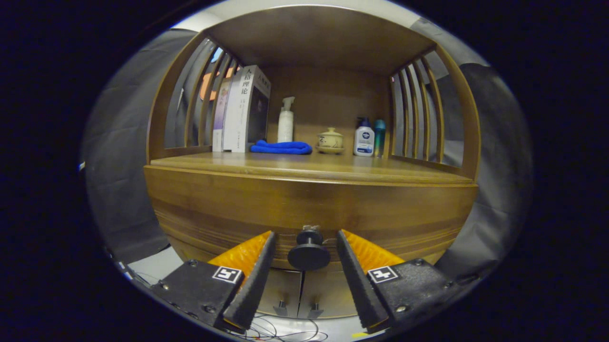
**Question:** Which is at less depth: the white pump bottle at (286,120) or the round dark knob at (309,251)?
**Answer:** the round dark knob

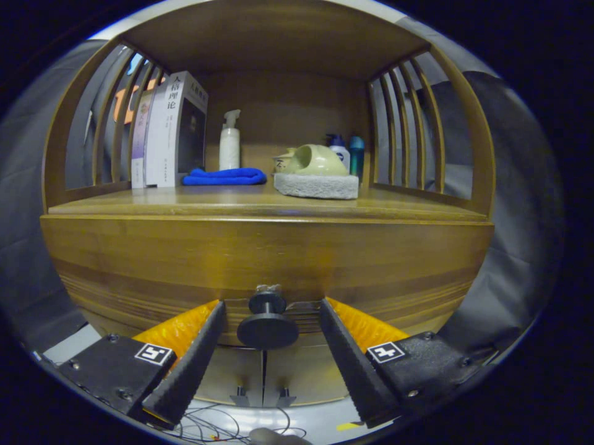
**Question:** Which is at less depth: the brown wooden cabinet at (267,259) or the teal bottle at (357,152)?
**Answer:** the brown wooden cabinet

